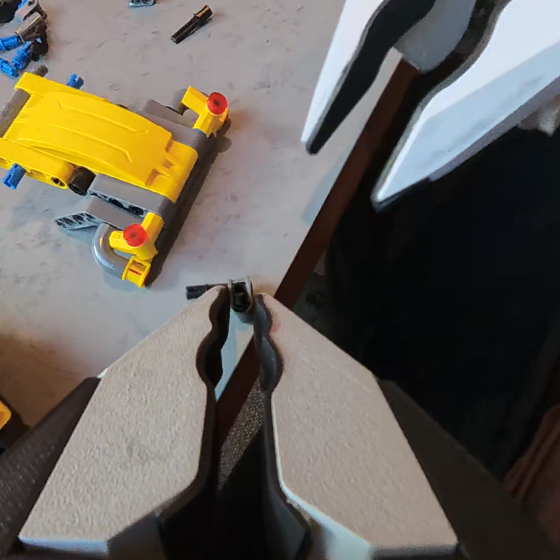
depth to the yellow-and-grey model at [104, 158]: 15.9 centimeters
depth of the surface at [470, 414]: 23.0 centimeters
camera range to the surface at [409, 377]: 24.9 centimeters
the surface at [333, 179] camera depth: 18.2 centimeters
